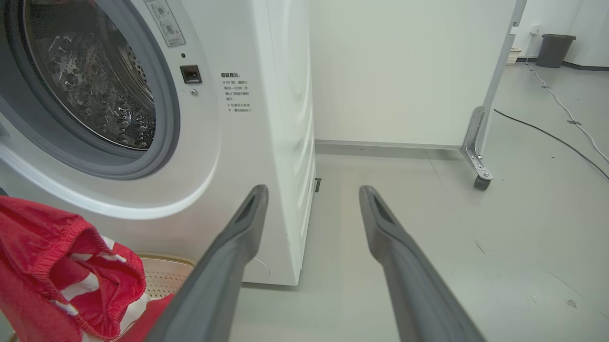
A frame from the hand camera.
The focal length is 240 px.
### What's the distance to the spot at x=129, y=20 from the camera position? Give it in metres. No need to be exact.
It's 0.24 metres away.

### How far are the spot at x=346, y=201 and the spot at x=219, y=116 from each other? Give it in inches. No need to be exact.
Somewhere around 22 inches.

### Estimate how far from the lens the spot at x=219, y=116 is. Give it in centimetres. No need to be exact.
I'd estimate 27 centimetres.

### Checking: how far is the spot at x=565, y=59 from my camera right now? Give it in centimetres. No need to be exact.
Roughly 212 centimetres.

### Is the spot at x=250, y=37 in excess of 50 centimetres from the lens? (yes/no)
no

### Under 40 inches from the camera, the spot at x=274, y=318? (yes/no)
yes

